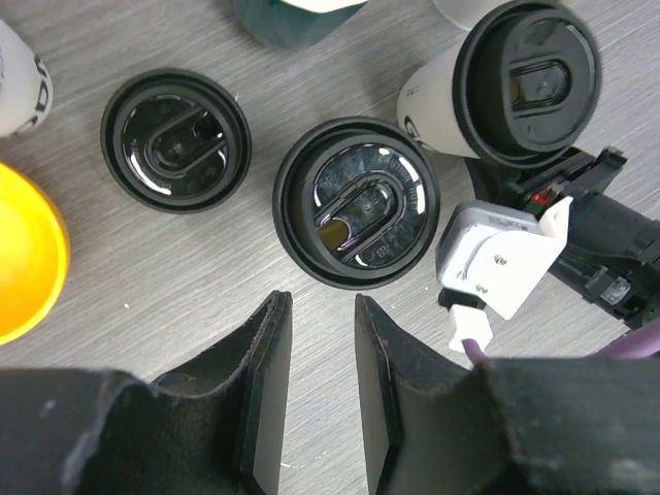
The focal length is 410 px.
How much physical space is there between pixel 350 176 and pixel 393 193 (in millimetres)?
24

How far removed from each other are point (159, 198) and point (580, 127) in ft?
0.805

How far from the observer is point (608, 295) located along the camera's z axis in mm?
222

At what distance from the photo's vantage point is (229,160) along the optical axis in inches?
9.75

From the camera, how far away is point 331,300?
13.16 inches

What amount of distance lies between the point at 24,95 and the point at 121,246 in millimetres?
108

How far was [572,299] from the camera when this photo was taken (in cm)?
40.5

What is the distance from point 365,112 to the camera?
310 millimetres

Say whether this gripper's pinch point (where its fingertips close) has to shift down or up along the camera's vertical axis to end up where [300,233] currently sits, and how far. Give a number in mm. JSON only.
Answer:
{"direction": "up", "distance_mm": 26}

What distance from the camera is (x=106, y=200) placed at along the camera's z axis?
274 mm

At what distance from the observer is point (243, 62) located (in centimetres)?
28.0

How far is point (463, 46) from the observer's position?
8.22 inches

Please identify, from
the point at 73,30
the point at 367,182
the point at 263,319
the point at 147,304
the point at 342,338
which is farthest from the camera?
the point at 342,338

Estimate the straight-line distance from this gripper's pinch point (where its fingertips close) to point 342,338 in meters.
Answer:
0.204

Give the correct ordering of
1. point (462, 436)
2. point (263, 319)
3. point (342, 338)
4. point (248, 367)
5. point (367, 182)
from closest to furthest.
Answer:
point (462, 436) < point (248, 367) < point (263, 319) < point (367, 182) < point (342, 338)

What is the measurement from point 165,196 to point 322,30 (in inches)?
5.31

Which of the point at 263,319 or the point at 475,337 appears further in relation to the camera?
the point at 475,337

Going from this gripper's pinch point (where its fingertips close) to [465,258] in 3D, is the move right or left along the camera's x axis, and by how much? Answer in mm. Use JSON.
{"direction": "right", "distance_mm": 66}

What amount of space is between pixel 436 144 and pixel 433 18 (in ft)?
0.368

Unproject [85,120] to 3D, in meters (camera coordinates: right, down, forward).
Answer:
(-0.160, -0.084, 0.261)

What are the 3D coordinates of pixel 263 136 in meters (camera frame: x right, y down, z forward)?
(-0.049, -0.082, 0.294)

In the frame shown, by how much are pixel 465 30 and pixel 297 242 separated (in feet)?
0.790

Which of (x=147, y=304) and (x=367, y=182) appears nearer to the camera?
(x=367, y=182)

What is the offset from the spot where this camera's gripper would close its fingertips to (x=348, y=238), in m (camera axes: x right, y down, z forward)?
(0.012, -0.023, 0.047)

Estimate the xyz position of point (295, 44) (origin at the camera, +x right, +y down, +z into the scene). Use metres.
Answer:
(-0.023, -0.134, 0.263)

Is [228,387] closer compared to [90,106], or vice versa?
[228,387]

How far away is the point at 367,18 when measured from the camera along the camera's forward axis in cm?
29.6
